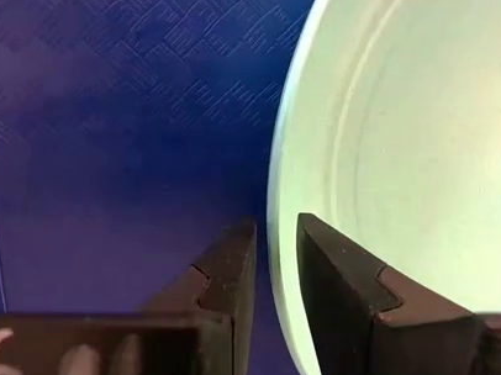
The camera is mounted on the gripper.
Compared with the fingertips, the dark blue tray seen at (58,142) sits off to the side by 65 mm left.
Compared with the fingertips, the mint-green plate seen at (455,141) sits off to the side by 66 mm right.
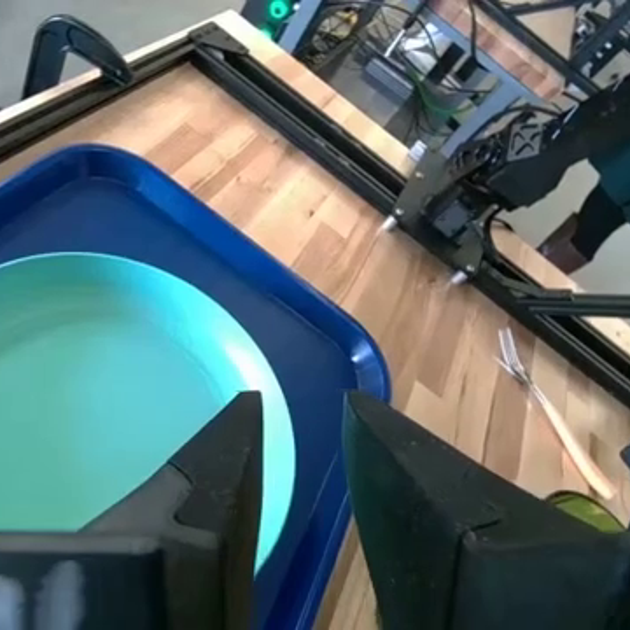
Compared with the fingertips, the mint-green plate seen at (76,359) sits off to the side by 137 mm left.
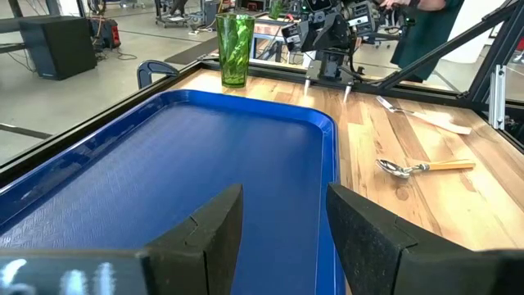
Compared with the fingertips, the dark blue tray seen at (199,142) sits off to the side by 116 mm left.
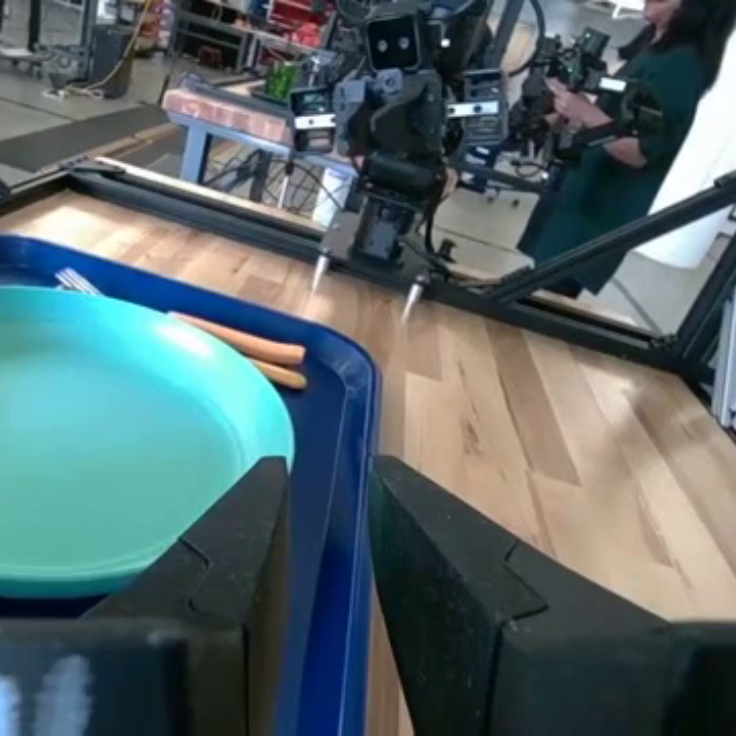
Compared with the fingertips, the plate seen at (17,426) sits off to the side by 151 mm left.
